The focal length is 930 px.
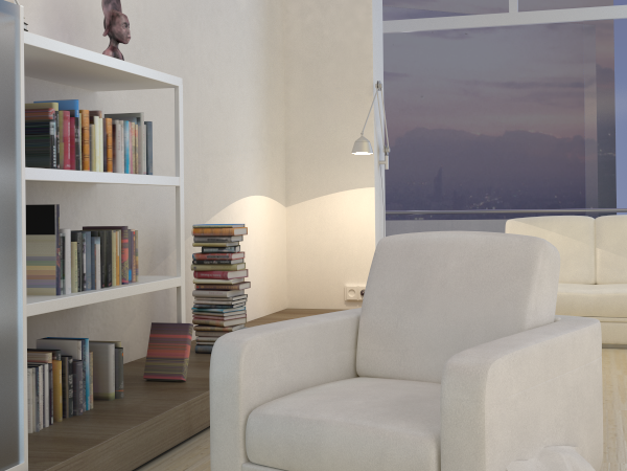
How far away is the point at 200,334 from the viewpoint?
5.09m

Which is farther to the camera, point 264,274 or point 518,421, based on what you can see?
point 264,274

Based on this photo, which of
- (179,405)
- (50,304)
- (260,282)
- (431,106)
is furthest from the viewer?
(431,106)

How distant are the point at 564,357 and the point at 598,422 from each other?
0.37m

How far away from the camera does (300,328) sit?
2.93 m

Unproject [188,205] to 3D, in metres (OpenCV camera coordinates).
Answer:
(-0.74, -0.18, 5.50)

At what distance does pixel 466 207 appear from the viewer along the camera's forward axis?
14729 mm

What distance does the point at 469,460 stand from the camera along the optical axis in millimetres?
2264

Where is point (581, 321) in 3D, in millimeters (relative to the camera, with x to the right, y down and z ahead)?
(834, 268, 2867)

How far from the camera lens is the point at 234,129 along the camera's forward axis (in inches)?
244

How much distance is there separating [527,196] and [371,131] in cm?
877

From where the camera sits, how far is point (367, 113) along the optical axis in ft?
22.9

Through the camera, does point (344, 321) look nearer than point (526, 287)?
No

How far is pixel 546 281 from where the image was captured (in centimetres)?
287

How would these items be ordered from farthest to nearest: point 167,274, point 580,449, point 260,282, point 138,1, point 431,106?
1. point 431,106
2. point 260,282
3. point 167,274
4. point 138,1
5. point 580,449

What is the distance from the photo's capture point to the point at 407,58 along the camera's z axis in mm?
14250

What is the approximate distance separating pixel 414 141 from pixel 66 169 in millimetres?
11145

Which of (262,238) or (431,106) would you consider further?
(431,106)

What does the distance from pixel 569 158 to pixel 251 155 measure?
10.2 metres

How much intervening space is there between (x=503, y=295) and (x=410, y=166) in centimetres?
1156

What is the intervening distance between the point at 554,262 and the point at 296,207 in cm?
435

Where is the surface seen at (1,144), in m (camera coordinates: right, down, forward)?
(-0.90, -0.26, 2.69)

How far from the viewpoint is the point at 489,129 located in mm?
14865
